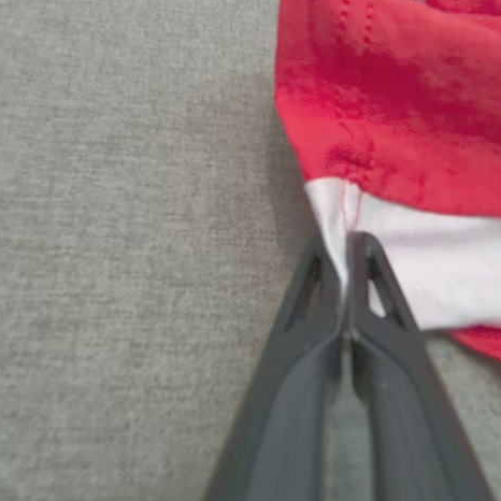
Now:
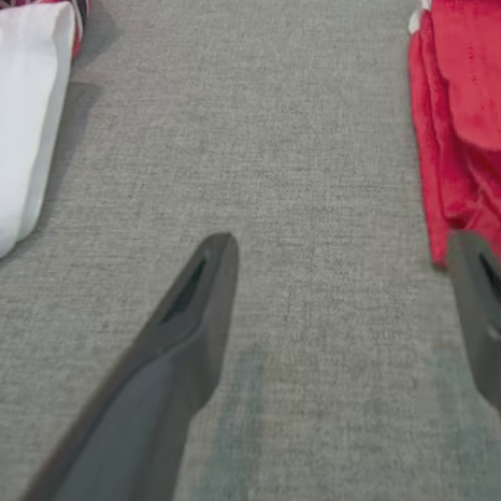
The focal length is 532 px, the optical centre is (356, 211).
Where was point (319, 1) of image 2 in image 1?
out of view
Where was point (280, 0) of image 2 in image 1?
out of view
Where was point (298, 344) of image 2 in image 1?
out of view
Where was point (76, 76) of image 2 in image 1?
out of view
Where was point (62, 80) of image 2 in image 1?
out of view
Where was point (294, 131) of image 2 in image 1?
out of view
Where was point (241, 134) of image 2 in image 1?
out of view
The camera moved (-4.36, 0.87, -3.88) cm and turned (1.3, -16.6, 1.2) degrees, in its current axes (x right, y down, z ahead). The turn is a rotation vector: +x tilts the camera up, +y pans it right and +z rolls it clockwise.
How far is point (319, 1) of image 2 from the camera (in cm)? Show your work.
In image 1: out of view, so can't triangulate
Depth by eye ≈ 23.7 cm
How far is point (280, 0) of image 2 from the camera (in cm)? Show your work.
In image 1: out of view, so can't triangulate
Depth by eye ≈ 23.7 cm
